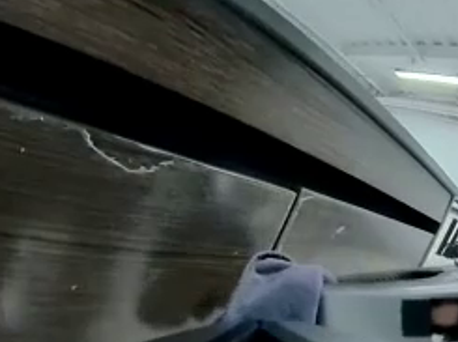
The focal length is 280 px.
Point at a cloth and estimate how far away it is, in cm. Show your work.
Pixel: (277, 288)
Edges: (238, 282), (319, 308)
Size in pixels = √((319 − 238)² + (308 − 282)²) = 85 px
Actual size ≈ 4.9 cm
Distance from the camera = focal length × actual size ÷ size in pixels = 280 × 4.9 ÷ 85 = 16.1 cm
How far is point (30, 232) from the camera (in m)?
0.114
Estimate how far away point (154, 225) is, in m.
0.151
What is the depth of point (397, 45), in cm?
354.7
